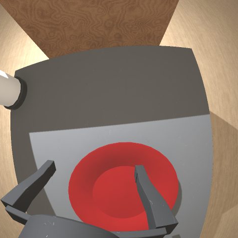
Range to point <226, 72>, in centimeters? -> 95.4
need distance the plate at pixel <115, 186> to point <187, 88>
[centimeters] -> 26.9
What's the distance from my viewpoint to the plate at pixel <115, 186>, in centimeters? -> 23.3
What's the z-distance of point <122, 182> from the camera, in centimeters? -> 23.4
I'd like the distance from the camera to point <187, 88>. [centimeters] -> 26.1
What's the distance from my viewpoint to point <59, 105>, in centimeters? -> 25.3
Report the depth value at point <110, 66>. [centimeters] -> 26.3
How far from the camera would you say point <194, 165> is, in centimeters? -> 24.2
